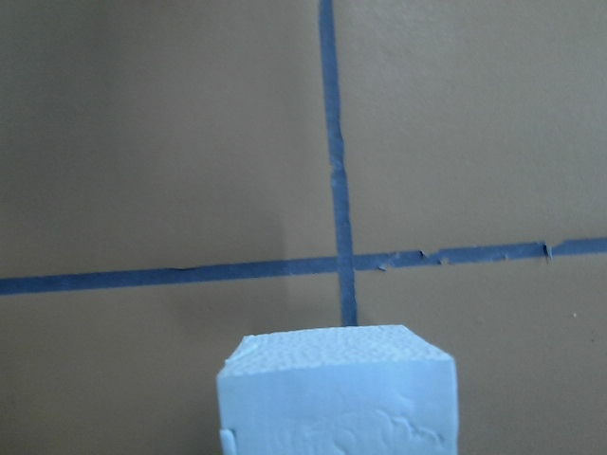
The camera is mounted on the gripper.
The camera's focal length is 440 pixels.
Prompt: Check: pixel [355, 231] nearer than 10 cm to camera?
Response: Nope

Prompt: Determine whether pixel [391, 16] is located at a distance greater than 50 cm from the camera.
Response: Nope

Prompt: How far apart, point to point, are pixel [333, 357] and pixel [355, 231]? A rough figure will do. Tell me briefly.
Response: ~12 cm

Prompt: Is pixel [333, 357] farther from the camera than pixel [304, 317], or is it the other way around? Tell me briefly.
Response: Pixel [304, 317], by depth.

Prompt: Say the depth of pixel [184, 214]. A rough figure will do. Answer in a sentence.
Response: That's 27 cm.

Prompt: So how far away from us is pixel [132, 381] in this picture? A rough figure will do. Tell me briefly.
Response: 26 cm, roughly.

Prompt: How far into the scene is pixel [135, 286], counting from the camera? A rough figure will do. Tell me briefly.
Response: Roughly 26 cm from the viewpoint.

